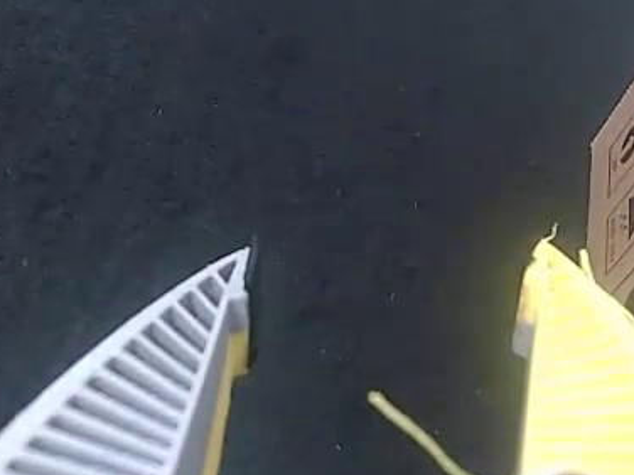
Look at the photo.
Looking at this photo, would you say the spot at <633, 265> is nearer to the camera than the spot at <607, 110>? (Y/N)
Y
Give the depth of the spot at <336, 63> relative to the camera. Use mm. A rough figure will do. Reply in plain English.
The distance between the lens and the spot at <336, 63> is 290 mm.
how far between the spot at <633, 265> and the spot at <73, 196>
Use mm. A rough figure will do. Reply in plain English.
The distance of the spot at <633, 265> from the spot at <73, 196> is about 161 mm.
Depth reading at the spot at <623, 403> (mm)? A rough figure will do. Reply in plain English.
Relative to the camera, the spot at <623, 403> sits at a depth of 97 mm.
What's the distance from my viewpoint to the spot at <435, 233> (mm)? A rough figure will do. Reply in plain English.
From the lens, the spot at <435, 233> is about 250 mm away.
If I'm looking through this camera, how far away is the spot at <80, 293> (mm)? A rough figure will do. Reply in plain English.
Looking through the camera, the spot at <80, 293> is about 214 mm away.
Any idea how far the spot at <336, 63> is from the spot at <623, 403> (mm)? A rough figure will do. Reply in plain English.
Between the spot at <336, 63> and the spot at <623, 403>, the distance is 215 mm.
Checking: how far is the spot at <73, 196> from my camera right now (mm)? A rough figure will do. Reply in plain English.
The spot at <73, 196> sits 232 mm from the camera.
